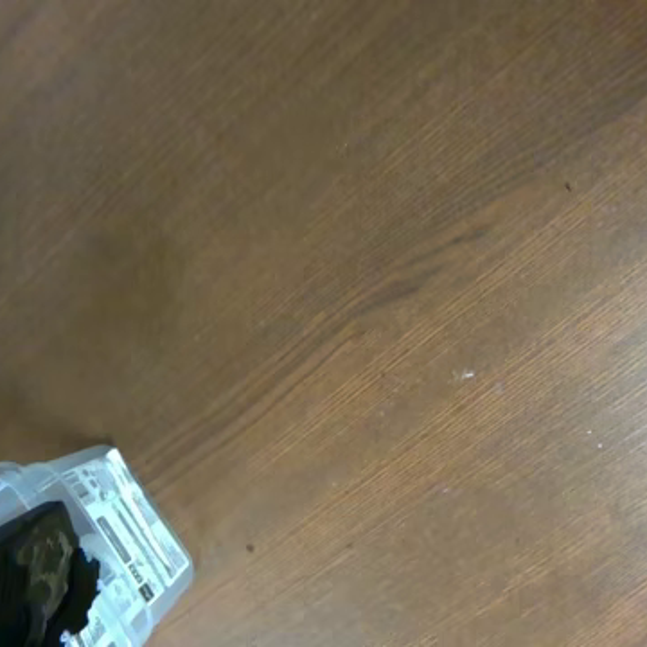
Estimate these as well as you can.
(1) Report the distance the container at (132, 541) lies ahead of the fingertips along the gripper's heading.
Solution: 7.3 in ahead.
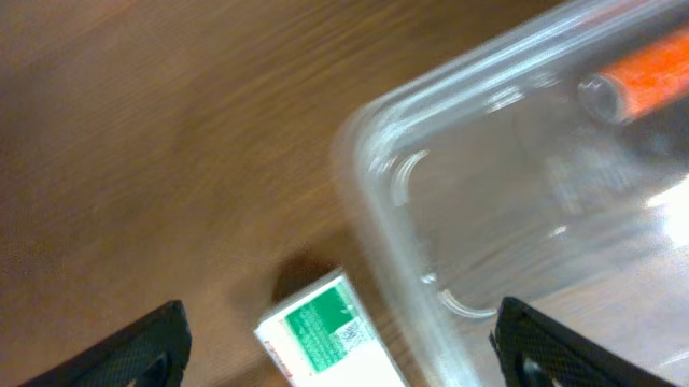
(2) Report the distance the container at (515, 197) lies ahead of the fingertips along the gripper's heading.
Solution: 4.2 in ahead.
